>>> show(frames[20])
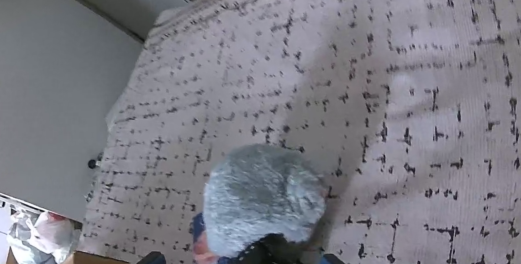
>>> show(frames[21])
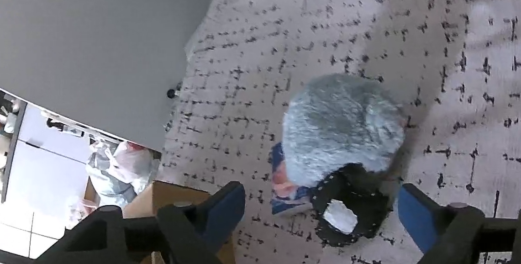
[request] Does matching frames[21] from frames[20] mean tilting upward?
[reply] no
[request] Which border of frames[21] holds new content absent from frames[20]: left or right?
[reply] left
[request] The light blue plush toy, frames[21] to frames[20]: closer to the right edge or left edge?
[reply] left edge
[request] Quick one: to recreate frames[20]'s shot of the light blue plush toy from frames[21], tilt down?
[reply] no
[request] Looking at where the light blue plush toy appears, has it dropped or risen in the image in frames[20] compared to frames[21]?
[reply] dropped
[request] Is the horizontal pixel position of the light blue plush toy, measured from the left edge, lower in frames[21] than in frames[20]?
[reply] no
